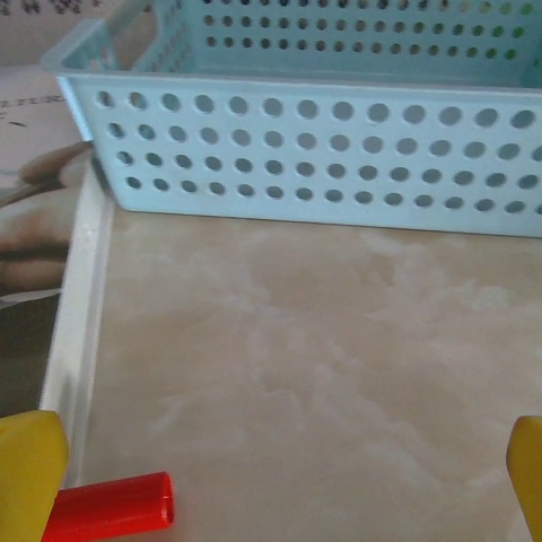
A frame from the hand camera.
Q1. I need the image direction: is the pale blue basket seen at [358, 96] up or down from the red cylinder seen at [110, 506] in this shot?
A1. up

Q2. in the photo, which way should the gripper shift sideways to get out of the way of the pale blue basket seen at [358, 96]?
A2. left

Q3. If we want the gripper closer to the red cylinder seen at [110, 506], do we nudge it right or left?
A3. left

